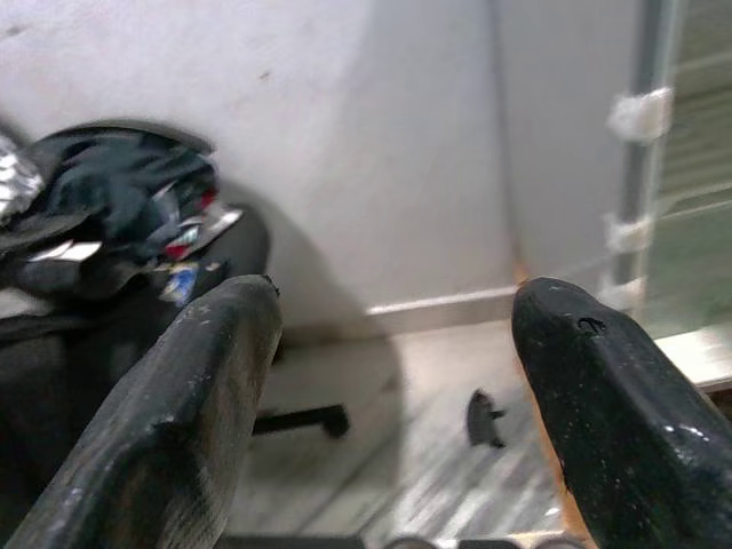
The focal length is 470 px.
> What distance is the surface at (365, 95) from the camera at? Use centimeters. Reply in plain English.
The surface at (365, 95) appears at a camera distance of 84.3 cm.
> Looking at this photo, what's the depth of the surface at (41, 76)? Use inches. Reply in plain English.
The surface at (41, 76) is at a depth of 33.3 in.
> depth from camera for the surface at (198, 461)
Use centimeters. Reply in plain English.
The range from the camera to the surface at (198, 461) is 6.1 cm.
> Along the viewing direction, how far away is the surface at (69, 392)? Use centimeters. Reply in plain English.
From the lens, the surface at (69, 392) is about 48.7 cm away.
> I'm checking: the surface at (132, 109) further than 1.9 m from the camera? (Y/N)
N.
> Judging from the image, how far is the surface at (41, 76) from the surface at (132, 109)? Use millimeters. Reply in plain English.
The estimated distance from the surface at (132, 109) to the surface at (41, 76) is 163 mm.
